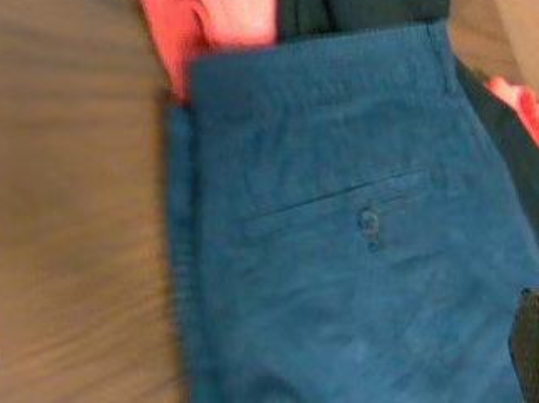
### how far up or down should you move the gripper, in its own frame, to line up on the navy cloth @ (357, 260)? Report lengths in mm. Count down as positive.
116

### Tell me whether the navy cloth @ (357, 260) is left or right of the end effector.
right

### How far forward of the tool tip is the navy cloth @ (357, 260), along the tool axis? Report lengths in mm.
177

